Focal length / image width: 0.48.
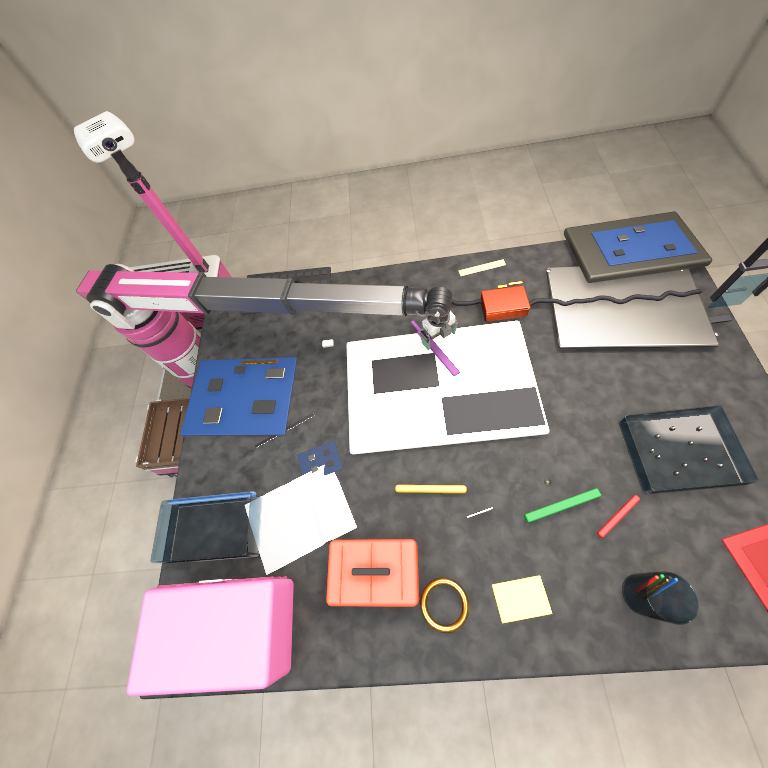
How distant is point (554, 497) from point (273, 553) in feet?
2.724

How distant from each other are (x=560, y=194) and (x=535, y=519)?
7.894 ft

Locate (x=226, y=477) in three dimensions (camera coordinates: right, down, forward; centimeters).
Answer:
(-51.1, 30.3, 126.5)

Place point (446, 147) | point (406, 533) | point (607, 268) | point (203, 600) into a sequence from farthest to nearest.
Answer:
point (446, 147)
point (607, 268)
point (406, 533)
point (203, 600)

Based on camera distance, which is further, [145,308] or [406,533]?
[145,308]

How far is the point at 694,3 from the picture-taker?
87.98 inches

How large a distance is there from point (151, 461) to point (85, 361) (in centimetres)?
115.3

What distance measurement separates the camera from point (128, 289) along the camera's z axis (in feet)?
4.474

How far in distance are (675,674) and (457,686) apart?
2.699ft

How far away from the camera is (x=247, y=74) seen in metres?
2.393

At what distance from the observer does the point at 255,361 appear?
143.4 centimetres

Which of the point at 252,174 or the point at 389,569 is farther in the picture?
the point at 252,174

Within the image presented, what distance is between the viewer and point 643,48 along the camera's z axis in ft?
7.920

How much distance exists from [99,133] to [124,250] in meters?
2.128

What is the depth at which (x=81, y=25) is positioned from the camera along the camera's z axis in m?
2.137

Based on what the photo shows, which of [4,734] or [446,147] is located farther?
[446,147]

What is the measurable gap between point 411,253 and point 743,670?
2516mm

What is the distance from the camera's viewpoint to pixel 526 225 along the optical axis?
8.387 feet

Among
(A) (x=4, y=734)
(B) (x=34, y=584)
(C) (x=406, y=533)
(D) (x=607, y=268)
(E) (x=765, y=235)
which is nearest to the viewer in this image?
(C) (x=406, y=533)

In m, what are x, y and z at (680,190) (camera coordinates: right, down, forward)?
(1.919, -1.252, 2.525)

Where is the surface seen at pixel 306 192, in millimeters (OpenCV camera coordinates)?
(-591, -1461, 2976)

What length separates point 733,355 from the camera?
4.051ft

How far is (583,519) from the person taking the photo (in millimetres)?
1082
